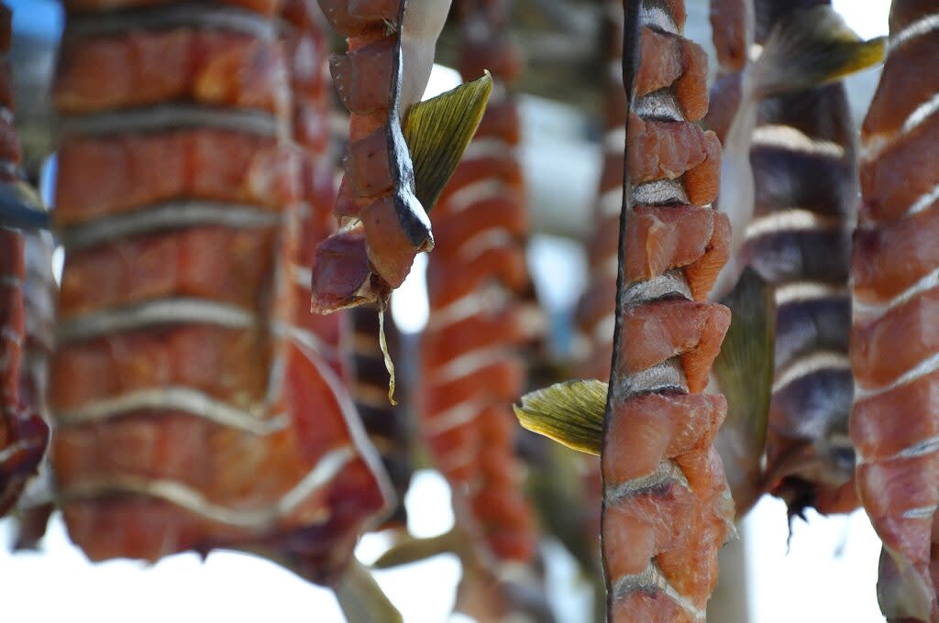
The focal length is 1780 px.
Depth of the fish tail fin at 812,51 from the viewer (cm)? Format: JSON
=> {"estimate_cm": 100.8}
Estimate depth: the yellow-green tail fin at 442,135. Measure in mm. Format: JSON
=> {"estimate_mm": 788}
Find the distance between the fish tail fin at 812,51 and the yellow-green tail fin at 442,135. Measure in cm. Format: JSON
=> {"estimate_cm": 30.9}
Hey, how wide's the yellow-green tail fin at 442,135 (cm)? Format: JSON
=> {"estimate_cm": 2.9}
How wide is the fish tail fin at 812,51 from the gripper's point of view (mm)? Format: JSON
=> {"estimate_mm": 44}
